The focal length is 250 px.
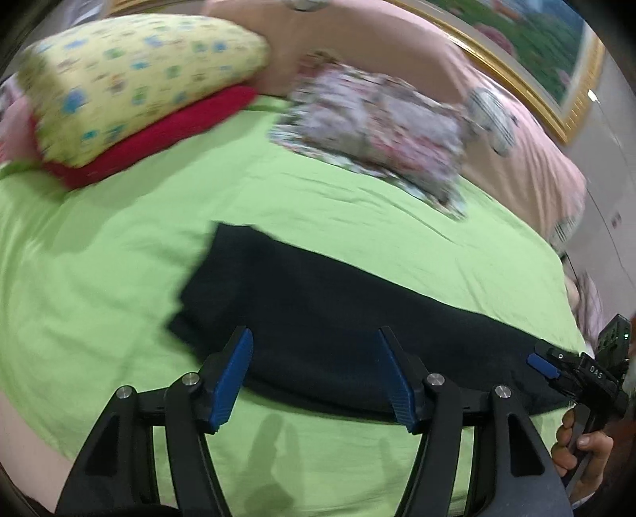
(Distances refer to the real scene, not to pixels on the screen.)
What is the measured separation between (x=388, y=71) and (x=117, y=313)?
63.3 centimetres

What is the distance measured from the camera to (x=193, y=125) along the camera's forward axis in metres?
0.36

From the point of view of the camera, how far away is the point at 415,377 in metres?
0.08

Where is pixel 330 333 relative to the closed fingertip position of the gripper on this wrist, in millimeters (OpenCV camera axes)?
(15, 21, 73)

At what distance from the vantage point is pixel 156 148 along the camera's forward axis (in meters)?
0.31

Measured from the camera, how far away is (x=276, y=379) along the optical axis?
16.9 centimetres

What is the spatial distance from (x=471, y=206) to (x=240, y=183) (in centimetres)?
54.7

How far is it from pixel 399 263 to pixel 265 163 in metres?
0.26

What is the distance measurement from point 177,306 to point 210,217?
0.12 meters

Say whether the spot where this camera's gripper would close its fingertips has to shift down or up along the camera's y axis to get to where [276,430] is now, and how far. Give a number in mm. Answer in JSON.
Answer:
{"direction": "down", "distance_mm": 90}

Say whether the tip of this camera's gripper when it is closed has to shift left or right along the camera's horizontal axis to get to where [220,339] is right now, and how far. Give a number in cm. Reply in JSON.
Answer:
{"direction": "left", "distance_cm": 7.0}

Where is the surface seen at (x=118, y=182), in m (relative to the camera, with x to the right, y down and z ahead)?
(-0.276, -0.120, 0.249)

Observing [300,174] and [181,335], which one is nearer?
[181,335]

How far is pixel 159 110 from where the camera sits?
10.63 inches

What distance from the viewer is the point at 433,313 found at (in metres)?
0.25

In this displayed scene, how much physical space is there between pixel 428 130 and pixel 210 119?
447mm

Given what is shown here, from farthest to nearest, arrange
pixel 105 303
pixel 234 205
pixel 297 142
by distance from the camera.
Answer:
pixel 297 142 > pixel 234 205 > pixel 105 303

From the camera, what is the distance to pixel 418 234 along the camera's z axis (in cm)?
39.5

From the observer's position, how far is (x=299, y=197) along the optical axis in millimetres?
345

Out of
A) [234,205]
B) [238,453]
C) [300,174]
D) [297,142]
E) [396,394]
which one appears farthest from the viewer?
[297,142]

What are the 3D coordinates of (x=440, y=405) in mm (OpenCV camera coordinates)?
(39, 42, 59)

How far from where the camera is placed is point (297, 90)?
47.3cm

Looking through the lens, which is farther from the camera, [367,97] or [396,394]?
[367,97]

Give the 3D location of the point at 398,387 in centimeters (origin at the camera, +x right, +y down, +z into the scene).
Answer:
(3.1, 4.4, 7.9)

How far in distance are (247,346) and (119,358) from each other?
5.34 inches

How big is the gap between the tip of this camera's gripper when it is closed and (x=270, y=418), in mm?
93
